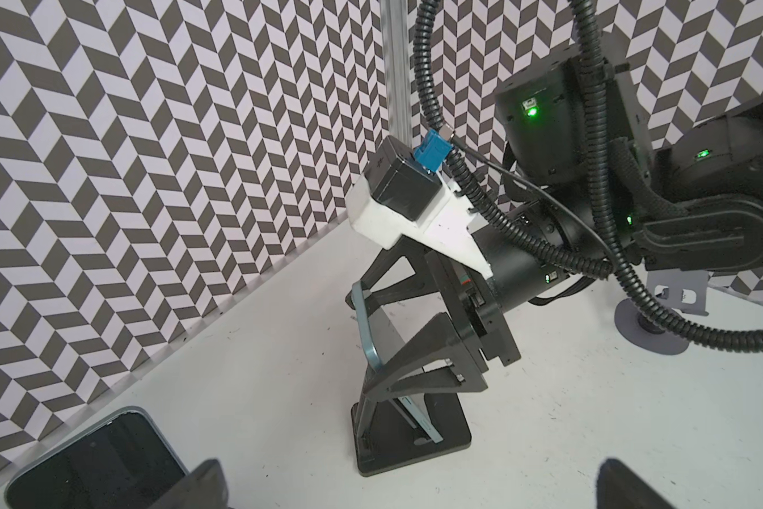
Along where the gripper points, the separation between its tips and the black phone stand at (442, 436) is 19.8 cm.
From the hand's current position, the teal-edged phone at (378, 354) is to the left.
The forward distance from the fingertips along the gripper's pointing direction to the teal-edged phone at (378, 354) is 14.6 cm.
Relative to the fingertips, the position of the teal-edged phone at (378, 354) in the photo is higher.
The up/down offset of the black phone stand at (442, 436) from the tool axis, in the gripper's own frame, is 22.3 cm down.
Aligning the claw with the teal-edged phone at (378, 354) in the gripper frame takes 1.4 cm to the left and 8.6 cm down.
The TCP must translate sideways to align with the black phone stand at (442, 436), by 4.1 cm to the right.
